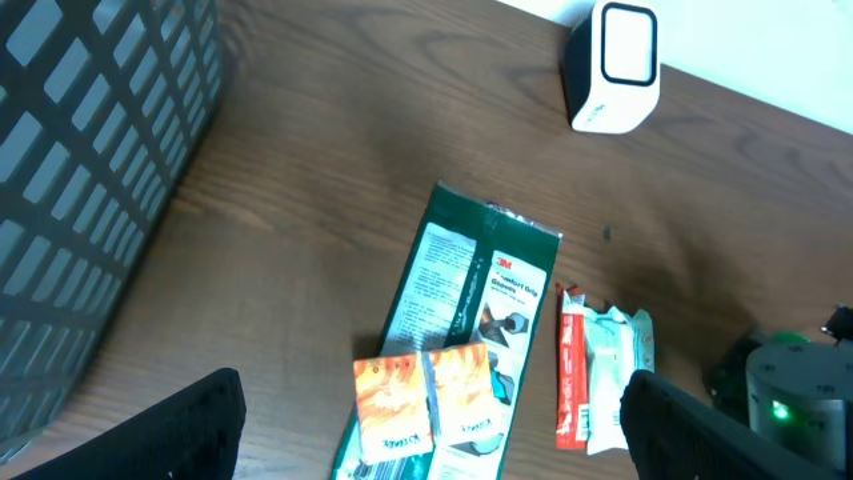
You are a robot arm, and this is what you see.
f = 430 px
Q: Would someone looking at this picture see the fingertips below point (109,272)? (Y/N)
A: Y.
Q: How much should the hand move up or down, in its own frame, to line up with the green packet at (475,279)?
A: 0.141 m down.
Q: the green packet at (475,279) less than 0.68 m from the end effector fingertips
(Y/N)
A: Y.
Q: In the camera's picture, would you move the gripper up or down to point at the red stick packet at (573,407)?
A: Down.
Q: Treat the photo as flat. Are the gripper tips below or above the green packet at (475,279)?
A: Below.
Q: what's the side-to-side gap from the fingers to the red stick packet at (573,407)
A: 0.132 m to the right.
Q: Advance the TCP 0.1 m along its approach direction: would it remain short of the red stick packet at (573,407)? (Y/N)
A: Y.
